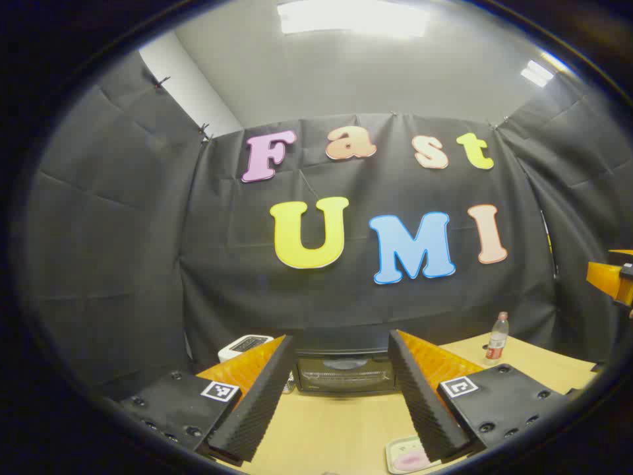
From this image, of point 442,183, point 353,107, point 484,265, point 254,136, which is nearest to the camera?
point 484,265

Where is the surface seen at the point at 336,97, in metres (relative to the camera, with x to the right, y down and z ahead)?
(0.199, -1.980, 2.070)

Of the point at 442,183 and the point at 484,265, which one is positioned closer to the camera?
the point at 484,265

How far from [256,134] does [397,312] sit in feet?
4.605

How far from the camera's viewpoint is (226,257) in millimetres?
946

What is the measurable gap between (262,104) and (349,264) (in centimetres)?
272.8

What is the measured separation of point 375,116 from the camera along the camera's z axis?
3.450 feet

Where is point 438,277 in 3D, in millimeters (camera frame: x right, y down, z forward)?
(512, 192, 772)

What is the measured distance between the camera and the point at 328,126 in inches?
43.46

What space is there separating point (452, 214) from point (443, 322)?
563 millimetres

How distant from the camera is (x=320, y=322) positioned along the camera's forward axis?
2.684 feet

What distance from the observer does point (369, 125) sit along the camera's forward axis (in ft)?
3.421

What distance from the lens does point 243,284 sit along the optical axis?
0.904 metres

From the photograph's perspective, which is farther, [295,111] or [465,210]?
[295,111]

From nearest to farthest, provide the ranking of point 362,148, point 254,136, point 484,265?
point 484,265, point 362,148, point 254,136

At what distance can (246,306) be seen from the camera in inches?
34.77

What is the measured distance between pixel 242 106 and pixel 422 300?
317.7 centimetres

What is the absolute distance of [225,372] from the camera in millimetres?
88

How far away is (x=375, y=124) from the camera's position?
1034mm

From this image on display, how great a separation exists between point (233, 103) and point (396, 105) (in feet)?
7.107

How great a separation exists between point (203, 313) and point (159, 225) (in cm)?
53.9

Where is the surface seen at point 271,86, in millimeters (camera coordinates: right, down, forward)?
(-624, -2168, 1984)
